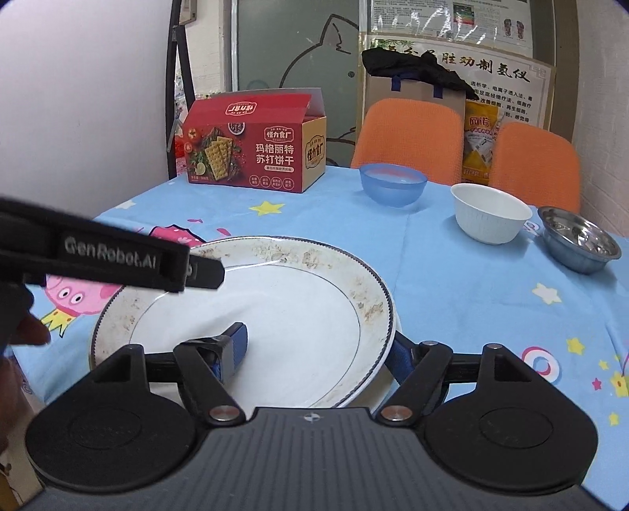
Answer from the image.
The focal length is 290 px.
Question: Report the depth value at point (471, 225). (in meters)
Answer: ~0.309 meters

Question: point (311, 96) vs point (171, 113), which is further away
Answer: point (171, 113)

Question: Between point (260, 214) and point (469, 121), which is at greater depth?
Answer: point (469, 121)

